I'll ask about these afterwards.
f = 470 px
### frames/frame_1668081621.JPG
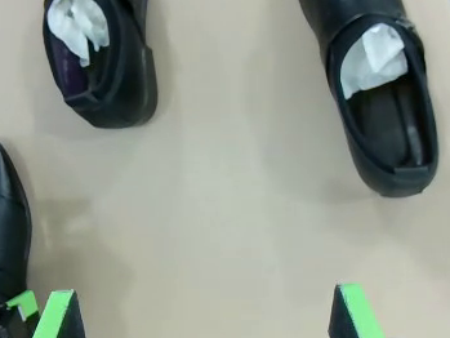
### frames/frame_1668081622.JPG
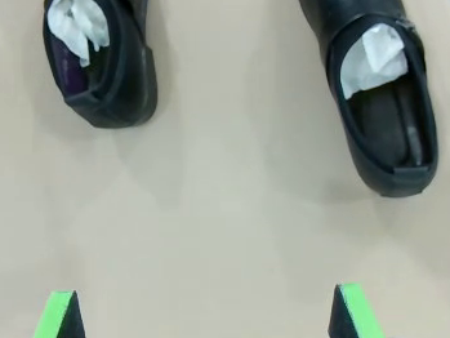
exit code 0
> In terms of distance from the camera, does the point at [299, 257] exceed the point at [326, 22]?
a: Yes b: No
a
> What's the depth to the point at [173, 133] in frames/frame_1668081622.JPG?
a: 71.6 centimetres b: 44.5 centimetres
b
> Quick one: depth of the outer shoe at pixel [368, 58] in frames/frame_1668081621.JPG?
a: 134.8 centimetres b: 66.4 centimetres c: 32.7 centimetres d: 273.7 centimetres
c
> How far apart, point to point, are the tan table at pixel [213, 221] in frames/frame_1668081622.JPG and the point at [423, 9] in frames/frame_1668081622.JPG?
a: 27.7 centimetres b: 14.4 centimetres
a
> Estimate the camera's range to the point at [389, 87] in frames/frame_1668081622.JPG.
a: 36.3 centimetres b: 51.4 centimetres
a
